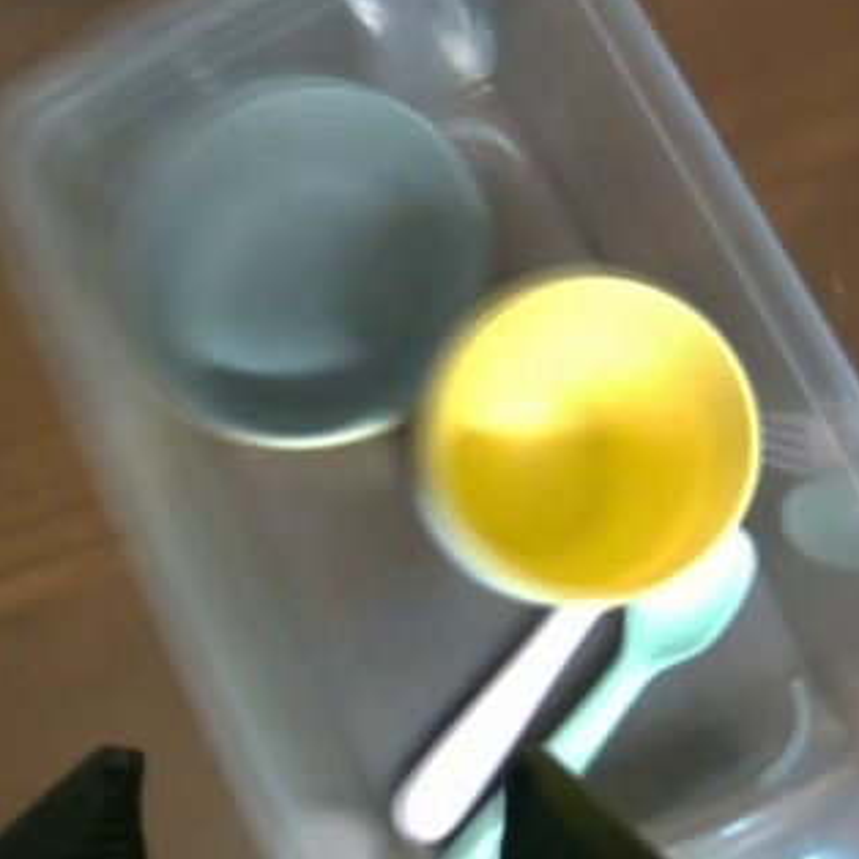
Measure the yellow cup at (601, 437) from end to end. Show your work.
Real size ≈ 8.4 cm
Endpoints: (417, 437), (761, 437)
Apparent size = 761 − 417 = 344 px
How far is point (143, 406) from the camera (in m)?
0.287
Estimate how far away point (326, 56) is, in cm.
30.7
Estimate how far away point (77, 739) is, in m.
0.345
